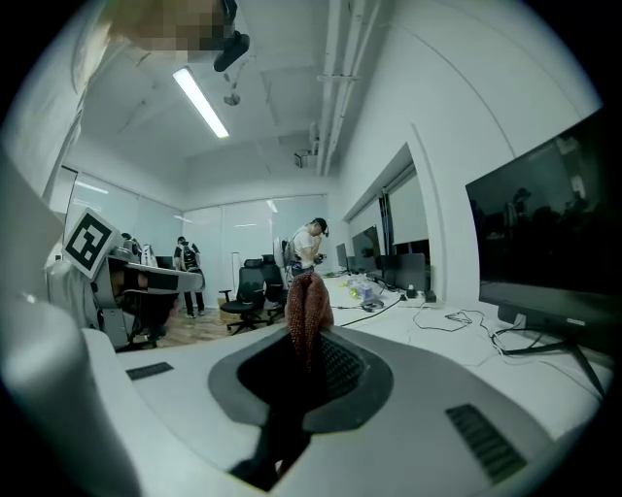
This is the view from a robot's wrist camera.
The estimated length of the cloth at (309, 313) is 55 millimetres.
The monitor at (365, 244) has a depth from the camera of 1136 millimetres.
